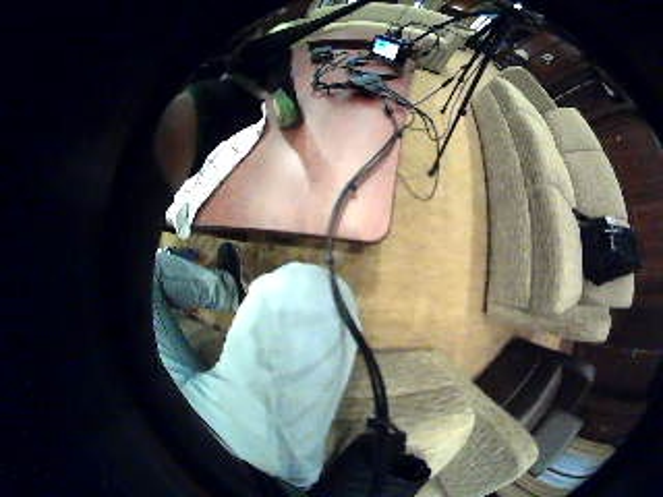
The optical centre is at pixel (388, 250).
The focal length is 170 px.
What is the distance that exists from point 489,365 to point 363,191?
110.4cm

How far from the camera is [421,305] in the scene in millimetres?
714

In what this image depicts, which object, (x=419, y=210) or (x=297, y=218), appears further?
(x=419, y=210)

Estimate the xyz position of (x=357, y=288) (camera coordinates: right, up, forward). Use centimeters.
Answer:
(-13.1, -16.1, 69.4)

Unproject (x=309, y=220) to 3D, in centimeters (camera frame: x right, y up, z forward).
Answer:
(-11.7, 4.4, 23.3)

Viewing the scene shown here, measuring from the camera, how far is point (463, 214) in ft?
2.664

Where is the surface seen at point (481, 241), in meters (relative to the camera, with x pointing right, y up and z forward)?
(0.485, 0.048, 0.802)

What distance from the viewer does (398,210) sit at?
2.528ft

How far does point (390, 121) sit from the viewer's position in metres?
0.293

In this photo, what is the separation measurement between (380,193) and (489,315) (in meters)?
0.783

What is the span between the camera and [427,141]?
853 mm

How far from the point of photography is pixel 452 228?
0.790m

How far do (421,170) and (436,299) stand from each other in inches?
25.18

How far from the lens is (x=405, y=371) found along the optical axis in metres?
0.471

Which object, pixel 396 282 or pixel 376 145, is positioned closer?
pixel 376 145

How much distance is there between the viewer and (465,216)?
812 millimetres

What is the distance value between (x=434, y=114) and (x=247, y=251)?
1427 millimetres

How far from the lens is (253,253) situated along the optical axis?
605mm

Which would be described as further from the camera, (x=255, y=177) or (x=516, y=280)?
(x=516, y=280)

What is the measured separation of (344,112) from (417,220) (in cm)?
57.4

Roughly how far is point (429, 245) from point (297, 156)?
645 millimetres
